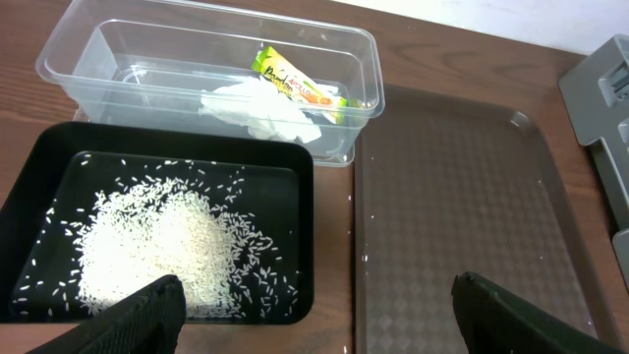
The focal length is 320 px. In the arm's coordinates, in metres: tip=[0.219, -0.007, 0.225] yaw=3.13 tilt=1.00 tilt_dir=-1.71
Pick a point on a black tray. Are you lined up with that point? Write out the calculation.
Black tray: pixel (57, 183)
Where the gripper would land if lowered vertically: (263, 339)
Error right in the picture ~ -0.223 m
Error up in the picture ~ 0.137 m
Picture right, in the arm's axes = (cos(yaw), sin(yaw)) = (cos(3.13), sin(3.13)) = (-1.000, 0.012)
Picture up, in the arm's axes = (-sin(yaw), cos(yaw)) = (-0.012, -1.000)
Move = error right * picture right + error up * picture up = -0.223 * (-1.000, 0.012) + 0.137 * (-0.012, -1.000) = (0.221, -0.140) m
Goal = tip + move = (0.219, -0.007) + (0.221, -0.140) = (0.440, -0.147) m
Length of the move = sqrt(0.221**2 + (-0.140)**2) = 0.262 m
Lined up (within 0.02 m)? 0.262 >= 0.02, so no
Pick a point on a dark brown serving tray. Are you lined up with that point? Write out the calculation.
Dark brown serving tray: pixel (464, 209)
Where the gripper would land if lowered vertically: (263, 339)
Error right in the picture ~ 0.237 m
Error up in the picture ~ 0.152 m
Picture right, in the arm's axes = (cos(yaw), sin(yaw)) = (cos(3.13), sin(3.13)) = (-1.000, 0.012)
Picture up, in the arm's axes = (-sin(yaw), cos(yaw)) = (-0.012, -1.000)
Move = error right * picture right + error up * picture up = 0.237 * (-1.000, 0.012) + 0.152 * (-0.012, -1.000) = (-0.239, -0.149) m
Goal = tip + move = (0.219, -0.007) + (-0.239, -0.149) = (-0.020, -0.156) m
Length of the move = sqrt((-0.239)**2 + (-0.149)**2) = 0.282 m
Lined up (within 0.02 m)? 0.282 >= 0.02, so no
